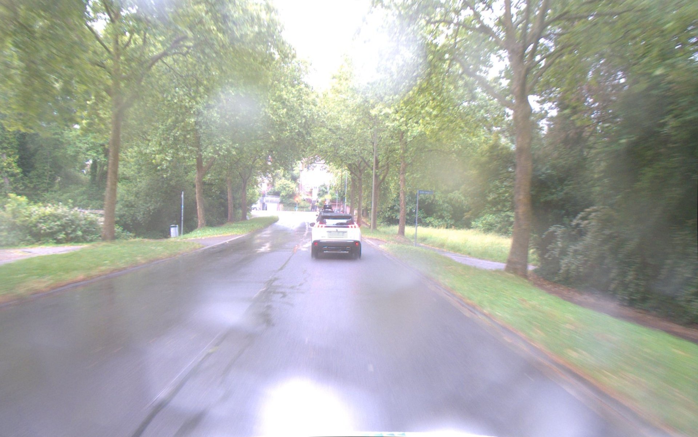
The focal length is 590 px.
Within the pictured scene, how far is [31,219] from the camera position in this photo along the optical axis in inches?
1420

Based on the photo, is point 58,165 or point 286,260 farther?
point 58,165

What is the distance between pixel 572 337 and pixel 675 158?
10.5 meters

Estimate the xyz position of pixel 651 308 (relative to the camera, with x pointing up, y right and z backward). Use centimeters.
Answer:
(-278, 930, -1840)

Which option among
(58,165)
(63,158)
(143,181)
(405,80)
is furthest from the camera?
(63,158)

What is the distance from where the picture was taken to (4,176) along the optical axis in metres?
59.1

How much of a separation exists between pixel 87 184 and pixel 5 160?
14.4 m

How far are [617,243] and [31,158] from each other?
64.7 metres

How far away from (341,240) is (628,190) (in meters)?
9.42

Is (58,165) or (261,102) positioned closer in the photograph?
(261,102)

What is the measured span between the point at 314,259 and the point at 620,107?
10.1m

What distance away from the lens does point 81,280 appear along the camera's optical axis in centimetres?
1244

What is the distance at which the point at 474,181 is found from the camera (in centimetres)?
2834

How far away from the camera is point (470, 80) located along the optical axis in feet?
77.3

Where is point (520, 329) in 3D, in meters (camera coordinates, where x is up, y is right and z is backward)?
(-1.45, 2.20, -7.83)

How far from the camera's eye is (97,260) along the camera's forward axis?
14949 mm

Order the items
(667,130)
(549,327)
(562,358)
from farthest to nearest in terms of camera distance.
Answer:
(667,130), (549,327), (562,358)

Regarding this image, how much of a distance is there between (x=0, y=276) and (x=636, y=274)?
1762 cm

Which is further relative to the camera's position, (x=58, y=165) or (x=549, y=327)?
(x=58, y=165)

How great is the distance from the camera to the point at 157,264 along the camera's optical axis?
18179mm

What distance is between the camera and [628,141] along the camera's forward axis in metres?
15.2

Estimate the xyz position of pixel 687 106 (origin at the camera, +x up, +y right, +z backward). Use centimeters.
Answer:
(252, 814, -1435)

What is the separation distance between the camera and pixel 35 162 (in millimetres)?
67174
